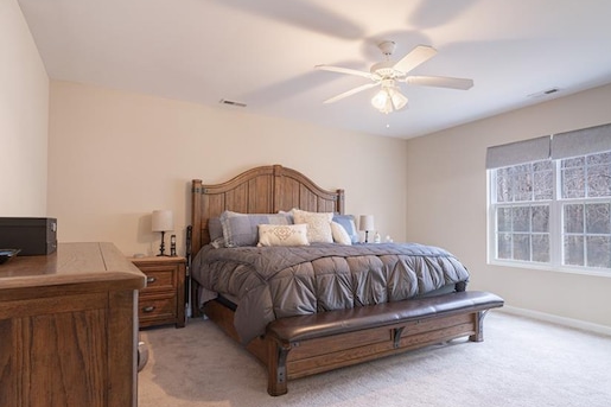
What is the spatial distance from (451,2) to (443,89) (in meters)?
1.43

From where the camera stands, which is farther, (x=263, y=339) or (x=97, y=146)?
(x=97, y=146)

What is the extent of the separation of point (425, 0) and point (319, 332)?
205 cm

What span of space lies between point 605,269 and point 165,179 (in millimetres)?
4608

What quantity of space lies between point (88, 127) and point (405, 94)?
10.4 ft

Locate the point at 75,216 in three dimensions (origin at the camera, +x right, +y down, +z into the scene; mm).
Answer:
(-2225, 136, 3679)

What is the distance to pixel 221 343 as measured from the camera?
3.09 meters

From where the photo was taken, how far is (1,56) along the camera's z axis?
204 cm

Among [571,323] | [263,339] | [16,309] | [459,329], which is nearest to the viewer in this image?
[16,309]

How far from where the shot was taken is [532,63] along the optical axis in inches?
113

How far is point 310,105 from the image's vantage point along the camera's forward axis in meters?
4.13

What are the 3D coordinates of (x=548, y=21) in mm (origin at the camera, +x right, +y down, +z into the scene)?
(1592, -1184, 2289)

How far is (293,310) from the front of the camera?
2.26 m

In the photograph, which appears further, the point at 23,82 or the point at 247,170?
the point at 247,170

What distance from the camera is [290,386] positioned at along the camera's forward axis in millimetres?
2237

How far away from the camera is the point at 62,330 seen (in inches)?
29.8

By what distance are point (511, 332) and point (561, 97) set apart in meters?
2.49

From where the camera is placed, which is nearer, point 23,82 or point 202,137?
point 23,82

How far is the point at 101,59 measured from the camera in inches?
124

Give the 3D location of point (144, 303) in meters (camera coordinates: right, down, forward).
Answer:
(-1.51, 0.95, 3.49)

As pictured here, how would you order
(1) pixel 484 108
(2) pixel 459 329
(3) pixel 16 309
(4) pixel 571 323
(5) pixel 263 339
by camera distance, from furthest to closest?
(1) pixel 484 108
(4) pixel 571 323
(2) pixel 459 329
(5) pixel 263 339
(3) pixel 16 309

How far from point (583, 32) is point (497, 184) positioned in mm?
2234

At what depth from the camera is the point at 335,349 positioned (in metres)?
2.29
